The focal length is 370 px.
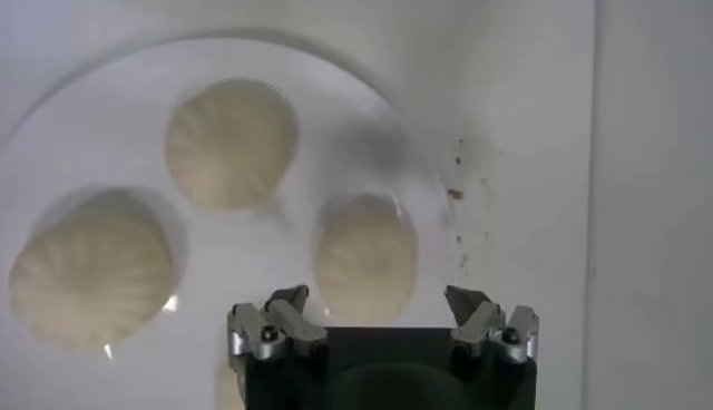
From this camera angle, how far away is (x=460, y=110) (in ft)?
1.034

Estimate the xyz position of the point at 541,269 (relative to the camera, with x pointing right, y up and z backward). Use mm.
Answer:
(167, -58, -335)

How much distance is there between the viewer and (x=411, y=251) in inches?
11.43

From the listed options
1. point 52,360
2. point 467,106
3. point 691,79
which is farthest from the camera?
point 691,79

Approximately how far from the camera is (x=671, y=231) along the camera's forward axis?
35.7 cm

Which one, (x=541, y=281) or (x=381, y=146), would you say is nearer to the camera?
(x=381, y=146)

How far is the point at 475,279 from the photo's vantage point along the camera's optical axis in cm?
31.6

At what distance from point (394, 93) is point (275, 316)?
0.675 feet

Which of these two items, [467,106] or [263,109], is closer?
[263,109]

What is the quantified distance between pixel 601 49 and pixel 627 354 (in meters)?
0.290

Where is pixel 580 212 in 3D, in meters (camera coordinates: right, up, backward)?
(0.211, -0.005, -0.347)

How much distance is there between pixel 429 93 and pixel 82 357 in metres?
0.312

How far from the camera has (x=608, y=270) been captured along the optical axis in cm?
33.8

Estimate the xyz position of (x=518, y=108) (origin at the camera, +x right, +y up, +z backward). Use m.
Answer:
(0.144, 0.089, -0.331)

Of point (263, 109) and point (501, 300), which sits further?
point (501, 300)

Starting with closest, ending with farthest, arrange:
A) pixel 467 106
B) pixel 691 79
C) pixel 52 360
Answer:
pixel 52 360, pixel 467 106, pixel 691 79

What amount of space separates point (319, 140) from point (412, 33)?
12.5 cm

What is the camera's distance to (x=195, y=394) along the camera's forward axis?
0.252m

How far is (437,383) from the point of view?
0.417 ft

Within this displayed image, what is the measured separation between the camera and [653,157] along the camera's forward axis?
0.358 meters

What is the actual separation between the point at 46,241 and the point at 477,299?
0.836ft

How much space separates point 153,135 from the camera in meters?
0.238

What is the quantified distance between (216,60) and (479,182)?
0.227 metres
